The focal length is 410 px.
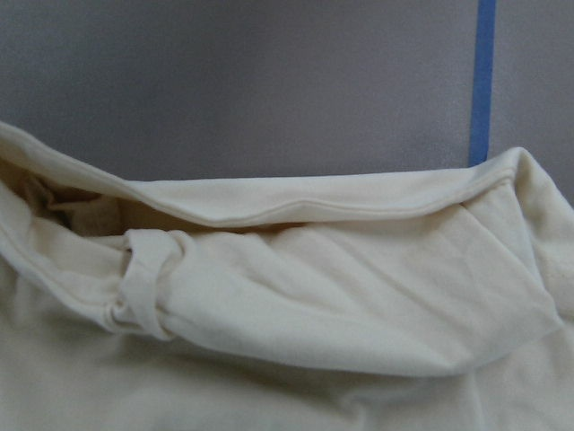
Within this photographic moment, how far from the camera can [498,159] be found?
0.190 metres

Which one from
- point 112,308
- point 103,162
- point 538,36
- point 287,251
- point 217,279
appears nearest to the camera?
point 112,308

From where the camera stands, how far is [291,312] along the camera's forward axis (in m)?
0.158

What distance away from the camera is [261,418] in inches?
6.45

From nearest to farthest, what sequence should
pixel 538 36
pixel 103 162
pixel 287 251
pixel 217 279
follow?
pixel 217 279 → pixel 287 251 → pixel 103 162 → pixel 538 36

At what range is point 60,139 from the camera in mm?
213

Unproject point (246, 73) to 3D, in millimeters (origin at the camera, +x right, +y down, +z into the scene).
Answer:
(-23, -76, 225)

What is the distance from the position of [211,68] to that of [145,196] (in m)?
0.090

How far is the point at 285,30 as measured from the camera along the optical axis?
0.761ft

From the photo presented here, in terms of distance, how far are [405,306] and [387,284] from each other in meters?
0.011

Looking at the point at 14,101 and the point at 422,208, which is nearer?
the point at 422,208

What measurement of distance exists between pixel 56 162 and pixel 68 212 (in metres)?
0.028

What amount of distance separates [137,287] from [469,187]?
0.464 ft

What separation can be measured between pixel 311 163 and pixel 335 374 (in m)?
0.100

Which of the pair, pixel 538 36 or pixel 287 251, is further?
pixel 538 36

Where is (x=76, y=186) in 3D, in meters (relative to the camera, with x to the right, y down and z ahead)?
(-0.084, -0.011, 0.164)

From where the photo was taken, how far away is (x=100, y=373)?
169 mm

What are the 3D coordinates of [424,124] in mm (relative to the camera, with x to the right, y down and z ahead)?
(71, -47, 217)

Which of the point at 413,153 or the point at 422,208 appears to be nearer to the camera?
the point at 422,208

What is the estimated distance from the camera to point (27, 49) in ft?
0.744

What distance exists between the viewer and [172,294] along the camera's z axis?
0.148m

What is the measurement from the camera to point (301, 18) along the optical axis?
0.768ft

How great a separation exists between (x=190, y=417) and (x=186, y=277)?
0.057 m
